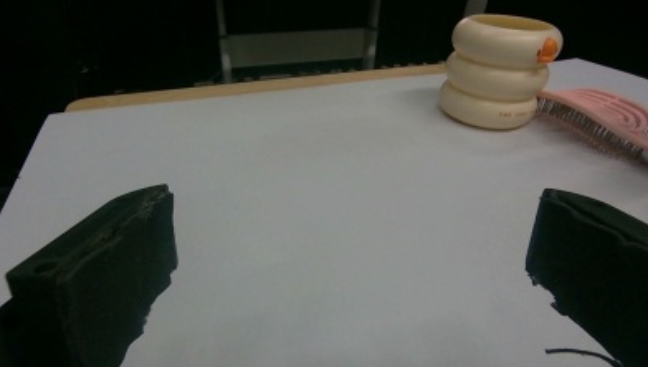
Determine whether pixel 40,131 or pixel 590,273 is closer to the camera. Reply in plain English.
=> Pixel 590,273 is nearer the lens.
pixel 400,106 vs pixel 263,230, which is further away
Reply in plain English.
=> Probably pixel 400,106.
So how far away from us is pixel 283,268 in this picture? Reply in plain English.
=> It's 8.3 inches away.
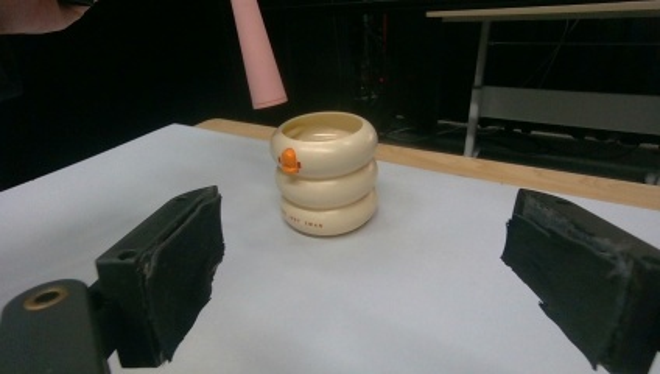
Determine whether pixel 315,55 or pixel 461,326 is closer to the camera. Reply in plain English.
=> Pixel 461,326 is nearer the lens.
pixel 341,352 vs pixel 287,181, which is further away
Reply in plain English.
=> Probably pixel 287,181.
So how far away from us is pixel 100,77 in this picture? Reply in plain English.
=> It's 33.3 inches away.
